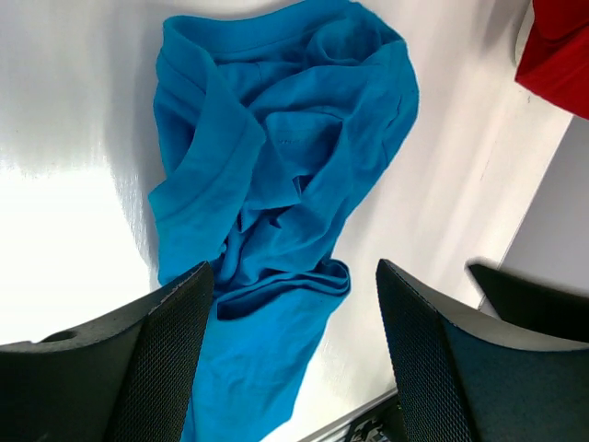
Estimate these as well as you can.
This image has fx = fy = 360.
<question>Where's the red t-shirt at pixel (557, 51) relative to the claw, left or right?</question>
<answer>Right.</answer>
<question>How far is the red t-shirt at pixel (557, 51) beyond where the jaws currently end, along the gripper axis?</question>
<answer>Approx. 207 mm.</answer>
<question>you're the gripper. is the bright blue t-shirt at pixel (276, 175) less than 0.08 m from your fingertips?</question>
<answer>Yes.</answer>
